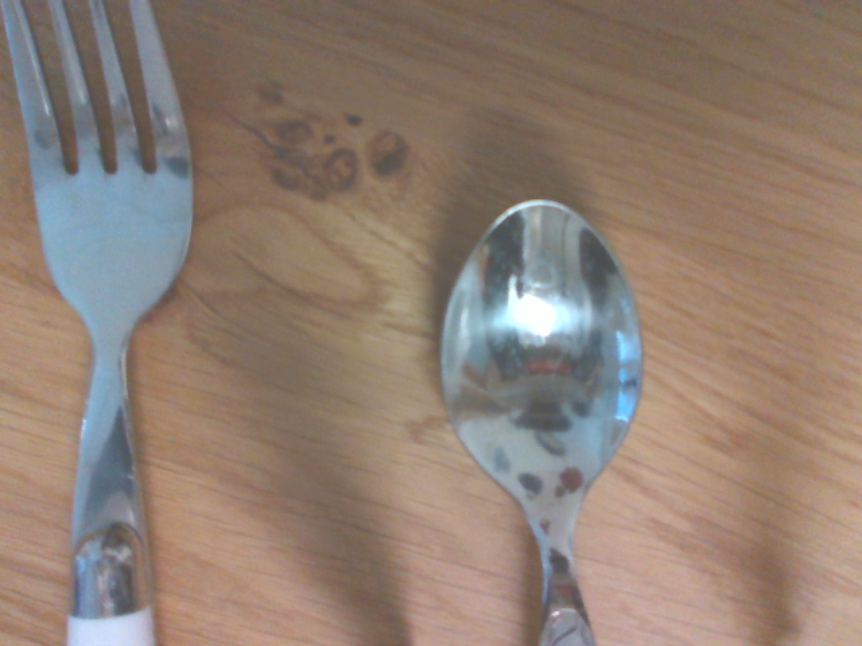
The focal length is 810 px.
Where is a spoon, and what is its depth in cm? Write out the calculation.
Position in the image: (540, 357)
Endpoints: (453, 423), (629, 423)
Size in the image = 629 - 453 = 176 px
Real size ≈ 3.2 cm
Distance from the camera = focal length × real size / size in the image = 810 × 3.2 / 176 = 14.7 cm
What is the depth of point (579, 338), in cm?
14.4
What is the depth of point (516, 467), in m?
0.15
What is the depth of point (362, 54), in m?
0.16
